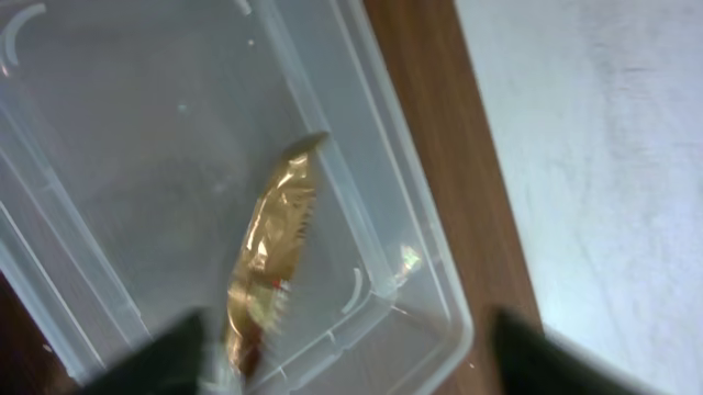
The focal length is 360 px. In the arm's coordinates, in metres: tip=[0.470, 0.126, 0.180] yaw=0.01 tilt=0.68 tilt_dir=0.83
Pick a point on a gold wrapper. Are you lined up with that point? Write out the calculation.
Gold wrapper: at (269, 252)
Going straight down, the gripper lands at: (226, 248)
Error right in the picture ≈ 0.031 m
Error up in the picture ≈ -0.004 m
Picture right, in the arm's axes = (cos(yaw), sin(yaw)) = (cos(0.01), sin(0.01)) = (1.000, 0.010)
Picture up, in the arm's axes = (-sin(yaw), cos(yaw)) = (-0.010, 1.000)
Move = error right × picture right + error up × picture up = 0.031 × (1.000, 0.010) + (-0.004) × (-0.010, 1.000) = (0.031, -0.004) m
Goal = tip + move = (0.470, 0.126) + (0.031, -0.004) = (0.501, 0.122) m
Length of the move = √(0.031² + (-0.004)²) = 0.031 m
Lined up (within 0.02 m)? 0.031 ≥ 0.02, so no
